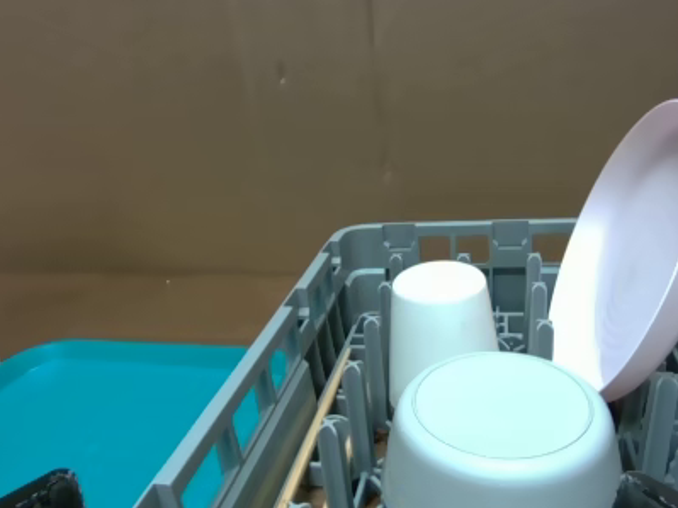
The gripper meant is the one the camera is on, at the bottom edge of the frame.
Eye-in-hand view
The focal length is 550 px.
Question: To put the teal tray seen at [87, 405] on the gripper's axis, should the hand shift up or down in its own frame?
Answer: down

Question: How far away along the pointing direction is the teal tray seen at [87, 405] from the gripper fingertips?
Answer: 31.3 centimeters

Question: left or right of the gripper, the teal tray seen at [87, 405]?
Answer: left

